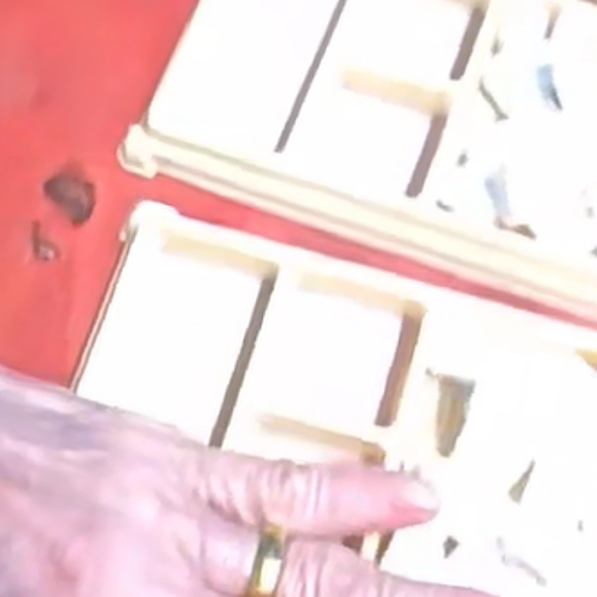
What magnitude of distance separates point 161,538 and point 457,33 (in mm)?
161

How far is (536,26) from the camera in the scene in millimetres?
280

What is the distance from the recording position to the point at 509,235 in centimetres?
25.8

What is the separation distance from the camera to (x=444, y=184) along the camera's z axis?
0.269 meters

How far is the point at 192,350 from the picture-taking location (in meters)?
0.282

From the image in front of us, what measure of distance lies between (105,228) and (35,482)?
0.087 metres

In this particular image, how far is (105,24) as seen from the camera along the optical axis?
0.300m

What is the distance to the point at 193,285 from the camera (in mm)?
276

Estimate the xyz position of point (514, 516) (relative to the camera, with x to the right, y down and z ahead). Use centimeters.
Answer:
(4.4, 4.5, 24.2)

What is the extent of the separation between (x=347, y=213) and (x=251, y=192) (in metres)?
0.024

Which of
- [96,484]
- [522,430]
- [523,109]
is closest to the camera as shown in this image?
[96,484]

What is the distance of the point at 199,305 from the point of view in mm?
278

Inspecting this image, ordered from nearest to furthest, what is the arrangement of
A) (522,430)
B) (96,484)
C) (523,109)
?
(96,484) < (522,430) < (523,109)

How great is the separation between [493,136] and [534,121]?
0.035 feet

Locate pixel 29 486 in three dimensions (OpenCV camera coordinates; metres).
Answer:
(-0.046, 0.032, 0.200)

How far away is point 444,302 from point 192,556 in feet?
0.280

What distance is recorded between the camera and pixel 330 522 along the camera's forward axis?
0.710 ft

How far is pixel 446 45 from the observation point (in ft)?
0.991

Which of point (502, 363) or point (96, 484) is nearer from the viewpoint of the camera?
point (96, 484)

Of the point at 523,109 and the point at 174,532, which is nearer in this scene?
the point at 174,532

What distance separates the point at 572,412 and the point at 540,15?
0.328 ft

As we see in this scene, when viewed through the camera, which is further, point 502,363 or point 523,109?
point 523,109

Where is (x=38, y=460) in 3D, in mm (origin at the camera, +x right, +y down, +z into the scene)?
(-46, 28, 205)
